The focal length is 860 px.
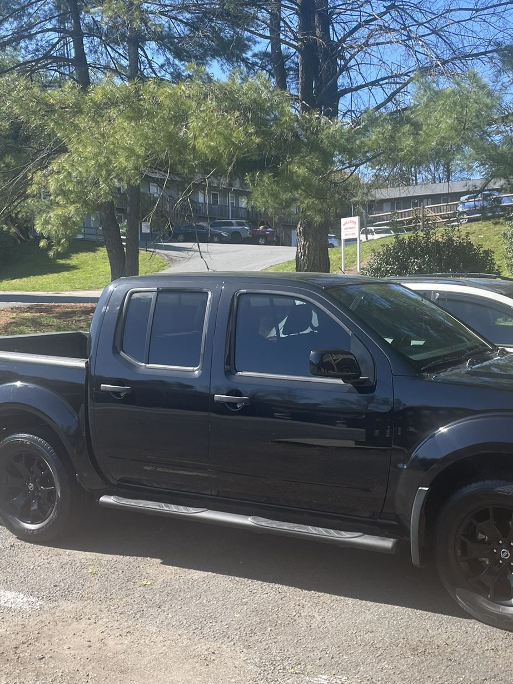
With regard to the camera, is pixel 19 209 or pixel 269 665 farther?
pixel 19 209

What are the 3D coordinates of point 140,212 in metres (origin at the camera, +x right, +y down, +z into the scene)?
(-2.24, -2.50, 16.86)

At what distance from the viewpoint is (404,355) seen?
4656 mm

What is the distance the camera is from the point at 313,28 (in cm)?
1519

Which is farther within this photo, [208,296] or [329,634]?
[208,296]

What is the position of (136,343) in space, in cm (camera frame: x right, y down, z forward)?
(-76, 1, 546)

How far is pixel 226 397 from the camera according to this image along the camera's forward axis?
16.3 feet

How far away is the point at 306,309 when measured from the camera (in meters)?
4.97

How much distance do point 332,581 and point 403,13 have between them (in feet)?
39.1

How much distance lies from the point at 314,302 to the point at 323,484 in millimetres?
1044

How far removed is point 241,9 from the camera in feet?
49.5

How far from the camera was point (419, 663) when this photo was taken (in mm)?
3916

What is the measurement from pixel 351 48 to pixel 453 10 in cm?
175

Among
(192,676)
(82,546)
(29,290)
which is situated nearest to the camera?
(192,676)

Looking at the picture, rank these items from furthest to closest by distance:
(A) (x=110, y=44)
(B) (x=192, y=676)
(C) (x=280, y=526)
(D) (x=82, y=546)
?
(A) (x=110, y=44) → (D) (x=82, y=546) → (C) (x=280, y=526) → (B) (x=192, y=676)

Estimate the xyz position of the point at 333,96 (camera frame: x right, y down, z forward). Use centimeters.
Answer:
(134, -425, 1501)

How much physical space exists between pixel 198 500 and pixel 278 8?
12202mm

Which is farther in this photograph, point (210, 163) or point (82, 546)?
point (210, 163)

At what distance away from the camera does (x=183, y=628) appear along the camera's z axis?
4.41 metres

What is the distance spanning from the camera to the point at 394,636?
4.20 meters

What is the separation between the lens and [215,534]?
5.81 meters

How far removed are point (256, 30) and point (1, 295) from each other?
13.0 m

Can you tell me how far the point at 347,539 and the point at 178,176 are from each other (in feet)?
35.3
